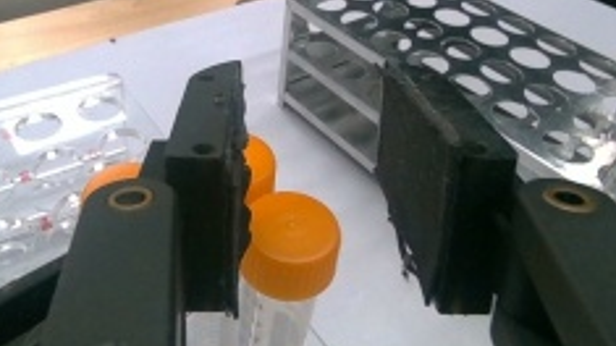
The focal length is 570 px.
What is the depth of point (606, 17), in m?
0.47
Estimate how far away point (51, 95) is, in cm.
23.0
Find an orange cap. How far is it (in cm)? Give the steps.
Pixel: (289, 255)
Edges: (280, 300), (306, 196)
Size in pixels = √((306 − 280)² + (300 − 196)²) = 107 px
Real size ≈ 2.1 cm
Distance from the camera = focal length × real size ÷ size in pixels = 570 × 2.1 ÷ 107 = 11.2 cm
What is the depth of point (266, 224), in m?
0.11
